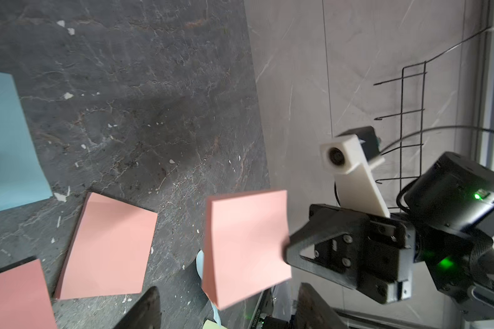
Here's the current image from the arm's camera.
camera depth of the pink page located at <108, 255> ... 0.184m
estimated width of the pink page located at <108, 255> ... 0.073m
